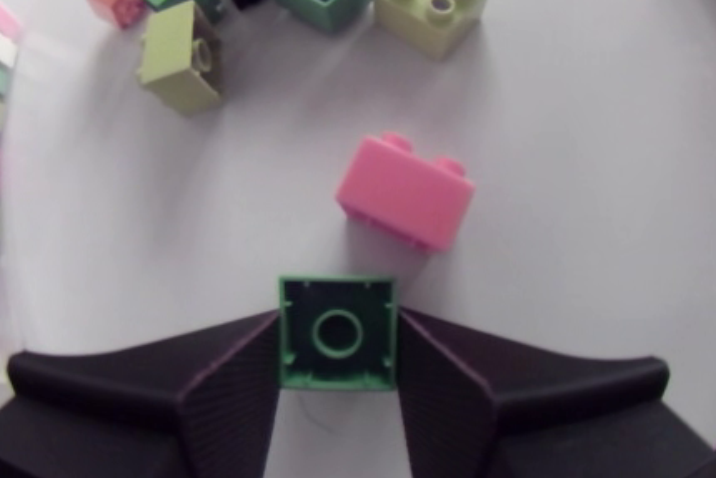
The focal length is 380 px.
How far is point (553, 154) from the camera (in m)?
0.12
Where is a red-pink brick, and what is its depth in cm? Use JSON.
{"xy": [402, 192], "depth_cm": 9.3}
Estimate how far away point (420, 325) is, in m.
0.08
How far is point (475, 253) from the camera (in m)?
0.12
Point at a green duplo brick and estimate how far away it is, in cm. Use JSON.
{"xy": [338, 332], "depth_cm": 9.9}
